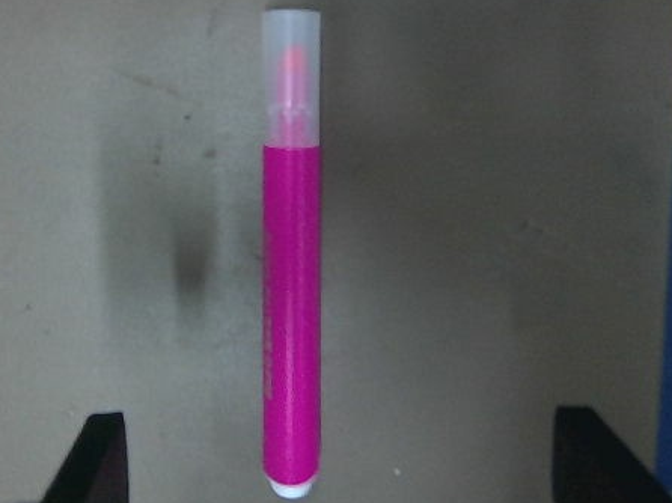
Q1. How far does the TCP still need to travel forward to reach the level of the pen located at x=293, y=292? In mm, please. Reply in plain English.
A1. Along where the gripper points, the separation between its tips and the pen located at x=293, y=292 is 22 mm.

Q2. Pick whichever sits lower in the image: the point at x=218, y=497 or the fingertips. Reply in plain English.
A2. In the image, the point at x=218, y=497 appears lower than the fingertips.

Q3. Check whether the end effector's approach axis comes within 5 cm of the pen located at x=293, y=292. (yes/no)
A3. Yes.

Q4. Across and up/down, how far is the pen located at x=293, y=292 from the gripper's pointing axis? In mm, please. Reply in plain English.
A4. Aligning the claw with the pen located at x=293, y=292 in the gripper frame takes 10 mm to the left and 25 mm up.

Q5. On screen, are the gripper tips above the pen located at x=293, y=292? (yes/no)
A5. No.

